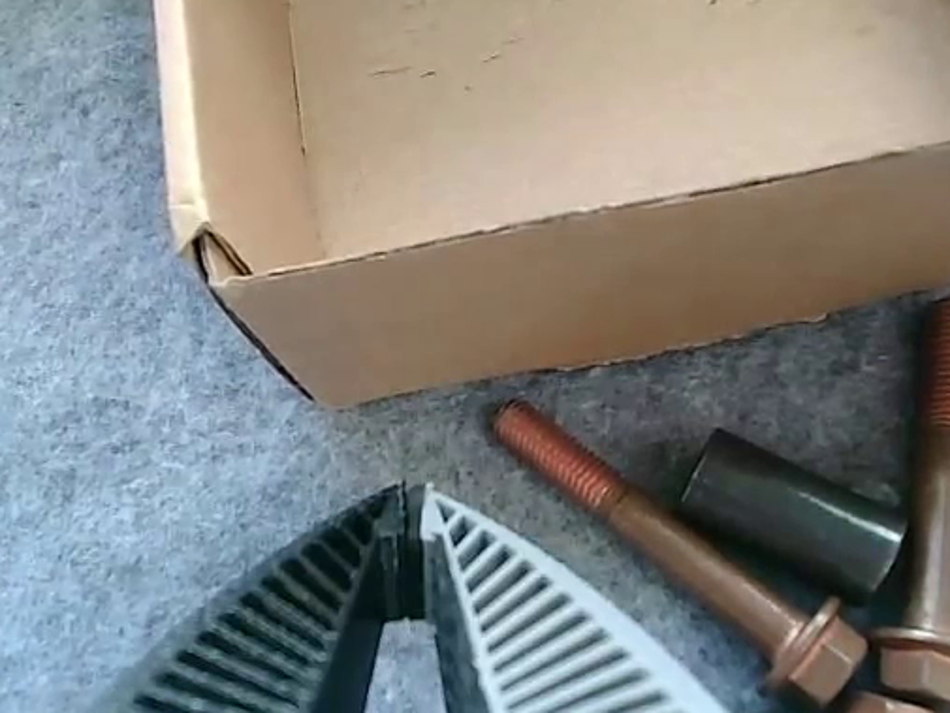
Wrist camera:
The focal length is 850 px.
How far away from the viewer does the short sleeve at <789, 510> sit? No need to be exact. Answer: 14 centimeters
